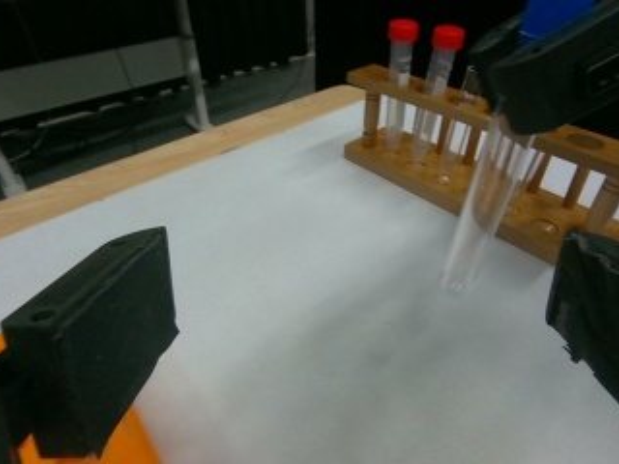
Depth-wise, of the white table sheet seen at (298,290) and pixel (412,432), the nearer is pixel (412,432).
From where the picture was taken, the wooden rack seen at (608,203) is about 0.265 m away.
From where the picture was taken, pixel (401,430) is about 0.208 m away.
The distance of the wooden rack seen at (608,203) from the white table sheet seen at (298,290) is about 0.210 m.
